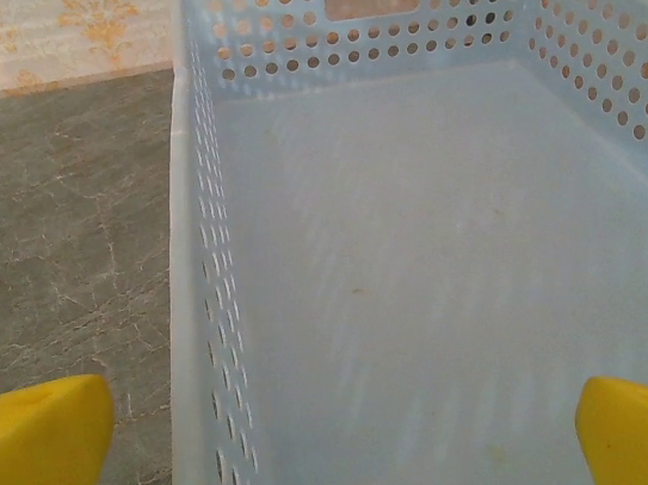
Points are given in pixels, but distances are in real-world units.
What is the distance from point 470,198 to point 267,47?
17.1 centimetres

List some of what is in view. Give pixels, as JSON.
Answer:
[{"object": "light blue perforated plastic basket", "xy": [191, 181]}]

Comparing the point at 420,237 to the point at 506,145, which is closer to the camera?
the point at 420,237

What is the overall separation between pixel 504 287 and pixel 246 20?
0.745 feet

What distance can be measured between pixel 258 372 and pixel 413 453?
69 millimetres

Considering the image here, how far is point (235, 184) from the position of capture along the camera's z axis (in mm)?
277

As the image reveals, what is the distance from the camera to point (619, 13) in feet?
0.861

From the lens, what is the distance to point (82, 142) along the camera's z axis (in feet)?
1.041

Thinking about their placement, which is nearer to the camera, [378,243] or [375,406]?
[375,406]

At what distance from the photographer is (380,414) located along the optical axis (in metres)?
0.182

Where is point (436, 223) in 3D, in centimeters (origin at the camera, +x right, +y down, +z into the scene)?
(6.0, -1.0, 24.7)

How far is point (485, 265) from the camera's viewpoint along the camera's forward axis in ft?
0.742

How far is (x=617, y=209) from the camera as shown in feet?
0.804

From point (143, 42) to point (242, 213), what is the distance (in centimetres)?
23.5

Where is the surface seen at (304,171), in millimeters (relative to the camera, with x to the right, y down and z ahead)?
(-11, -43, 282)

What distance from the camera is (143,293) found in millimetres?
229

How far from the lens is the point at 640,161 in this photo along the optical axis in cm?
26.4

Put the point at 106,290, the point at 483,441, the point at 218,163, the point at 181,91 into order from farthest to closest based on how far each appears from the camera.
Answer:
1. the point at 218,163
2. the point at 106,290
3. the point at 181,91
4. the point at 483,441
